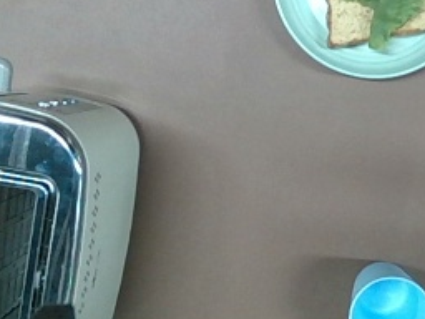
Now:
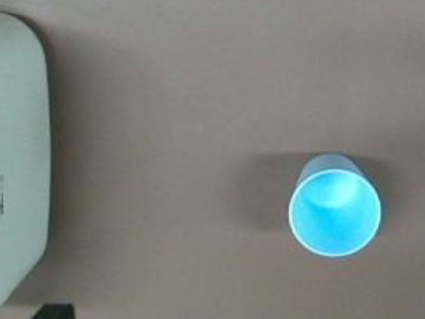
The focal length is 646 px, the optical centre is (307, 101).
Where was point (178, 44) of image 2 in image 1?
[258, 148]
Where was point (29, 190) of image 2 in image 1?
[111, 268]
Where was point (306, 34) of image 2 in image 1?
[374, 150]
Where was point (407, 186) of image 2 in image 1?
out of view
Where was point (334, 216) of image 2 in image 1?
out of view
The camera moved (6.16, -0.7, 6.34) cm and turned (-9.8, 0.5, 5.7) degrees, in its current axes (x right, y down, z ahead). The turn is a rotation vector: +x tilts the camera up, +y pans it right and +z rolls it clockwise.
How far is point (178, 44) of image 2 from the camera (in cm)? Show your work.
Same point in image 1: (258, 148)
Lens distortion: small
With the camera's turn undone = (258, 148) rotated by (9.8, -0.5, -5.7) degrees = (252, 42)
Shift in x = 252 - 178 = 74 px
Pixels from centre = 252 - 307 = -55 px
Depth = (focal length * move right - pixels from centre * move ahead) / shift = (646 * 6.16 - (-55) * 6.34) / 74 = (3979.36 - (-348.7)) / 74 = 4328.06 / 74 = 58.5 cm
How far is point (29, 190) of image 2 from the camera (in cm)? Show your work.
Same point in image 1: (111, 268)
Lens distortion: small
With the camera's turn undone = (111, 268) rotated by (9.8, -0.5, -5.7) degrees = (123, 173)
Shift in x = 123 - 29 = 94 px
Pixels from centre = 123 - 307 = -184 px
Depth = (focal length * move right - pixels from centre * move ahead) / shift = (646 * 6.16 - (-184) * 6.34) / 94 = (3979.36 - (-1166.56)) / 94 = 5145.92 / 94 = 54.7 cm
